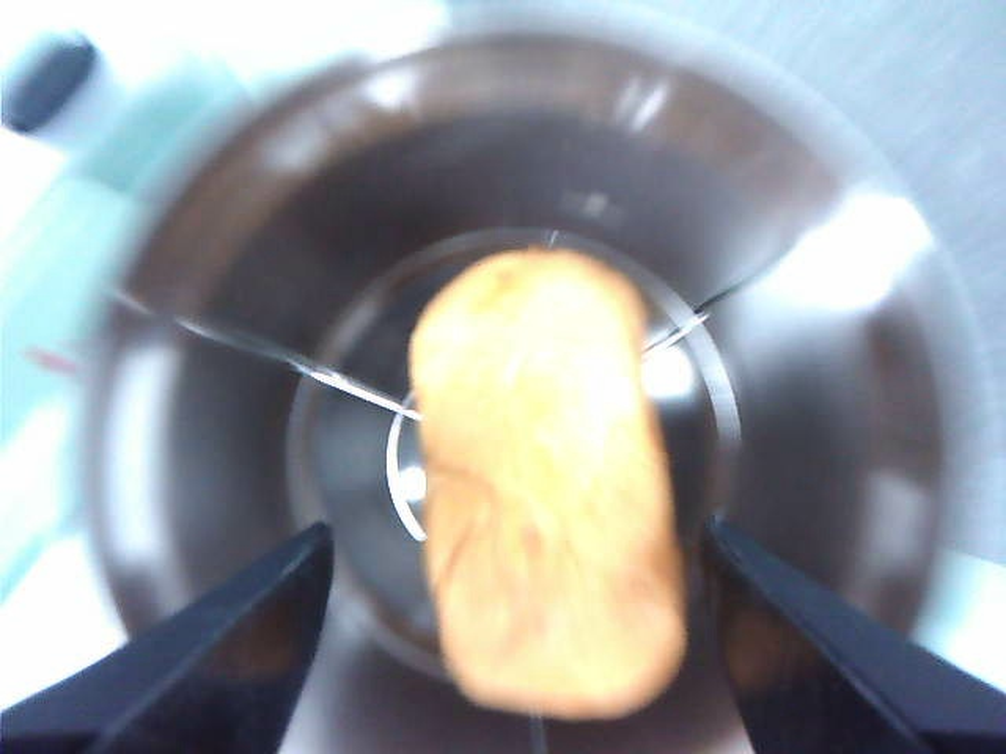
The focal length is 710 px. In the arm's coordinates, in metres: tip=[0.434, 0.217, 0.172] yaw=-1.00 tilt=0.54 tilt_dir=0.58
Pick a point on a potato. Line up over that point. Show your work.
Potato: at (543, 472)
Where the gripper would land: (520, 543)
Error right in the image ~ 0.004 m
Error up in the image ~ 0.013 m
Image right, in the arm's axes = (cos(yaw), sin(yaw)) = (cos(-1.00), sin(-1.00)) = (0.540, -0.841)
Image up, in the arm's axes = (-sin(yaw), cos(yaw)) = (0.841, 0.540)
Move = error right * image right + error up * image up = 0.004 * (0.540, -0.841) + 0.013 * (0.841, 0.540) = (0.013, 0.004) m
New position = tip + move = (0.434, 0.217) + (0.013, 0.004) = (0.447, 0.221) m
Length of the move = sqrt(0.013**2 + 0.004**2) = 0.014 m
Lined up before the move (within 0.02 m)? 0.014 < 0.02, so yes
